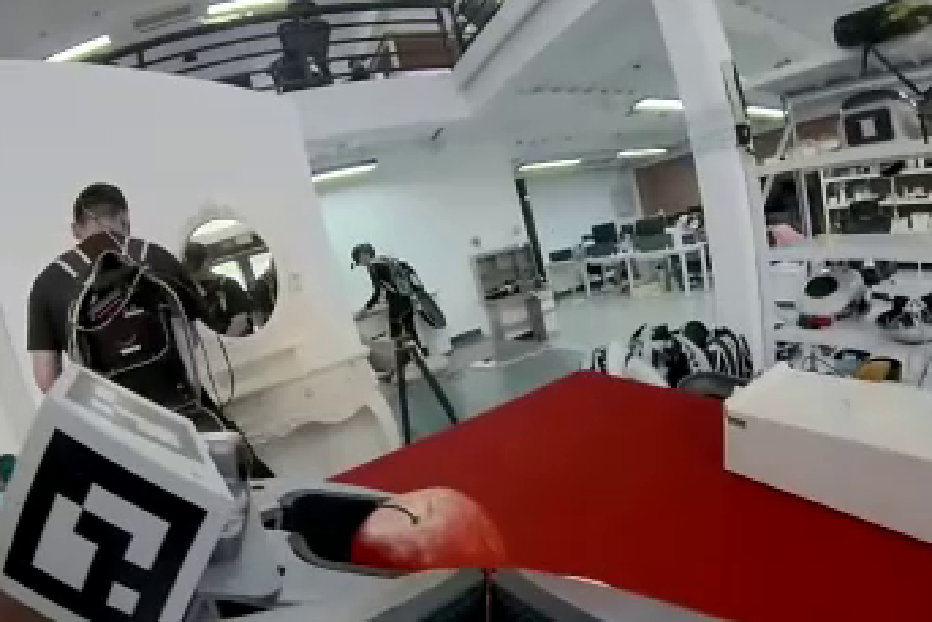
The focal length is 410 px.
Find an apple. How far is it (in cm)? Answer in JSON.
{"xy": [422, 531], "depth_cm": 19.0}
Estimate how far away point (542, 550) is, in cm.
37.4
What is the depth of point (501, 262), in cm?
507.6
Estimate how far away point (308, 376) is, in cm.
161.2
